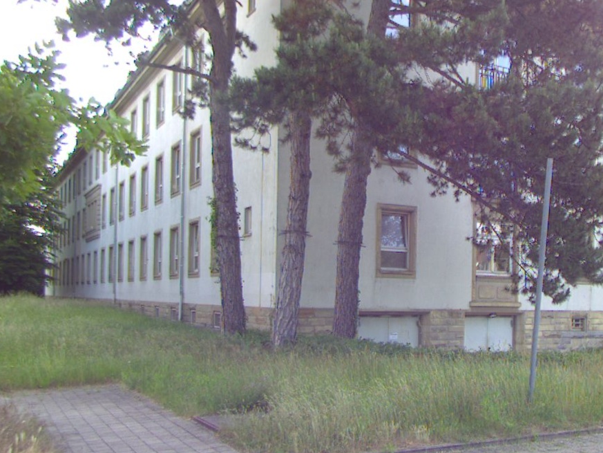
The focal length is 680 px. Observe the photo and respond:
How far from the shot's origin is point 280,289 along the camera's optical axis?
14.5 meters

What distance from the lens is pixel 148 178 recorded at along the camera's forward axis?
113 ft

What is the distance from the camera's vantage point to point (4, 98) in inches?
189

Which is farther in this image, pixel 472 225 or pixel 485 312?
pixel 485 312

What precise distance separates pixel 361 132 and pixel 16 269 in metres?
41.9

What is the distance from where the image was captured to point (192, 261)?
91.8 ft

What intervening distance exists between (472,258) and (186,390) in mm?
19705

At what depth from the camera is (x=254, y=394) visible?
310 inches

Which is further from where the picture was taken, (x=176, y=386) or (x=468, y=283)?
(x=468, y=283)

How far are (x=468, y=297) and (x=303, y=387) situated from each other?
16.4 m

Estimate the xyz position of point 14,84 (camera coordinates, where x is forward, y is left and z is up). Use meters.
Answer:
(4.79, 1.89, 0.89)

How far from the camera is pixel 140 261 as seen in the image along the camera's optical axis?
118 ft

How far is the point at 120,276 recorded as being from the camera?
39795 mm

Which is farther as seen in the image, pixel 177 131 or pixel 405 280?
pixel 177 131

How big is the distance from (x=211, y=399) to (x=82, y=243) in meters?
48.1

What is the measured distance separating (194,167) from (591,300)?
54.5ft

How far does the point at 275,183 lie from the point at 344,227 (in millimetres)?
4200

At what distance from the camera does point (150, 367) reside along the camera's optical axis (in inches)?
419

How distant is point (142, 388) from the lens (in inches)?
373

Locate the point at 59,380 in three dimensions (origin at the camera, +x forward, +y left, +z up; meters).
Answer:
(10.34, 3.59, -2.22)

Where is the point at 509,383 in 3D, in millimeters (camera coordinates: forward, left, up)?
(7521, -2391, -1727)

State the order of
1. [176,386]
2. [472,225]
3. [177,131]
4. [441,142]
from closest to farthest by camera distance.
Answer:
[176,386]
[441,142]
[472,225]
[177,131]

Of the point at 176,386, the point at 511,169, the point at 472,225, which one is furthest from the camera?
the point at 472,225
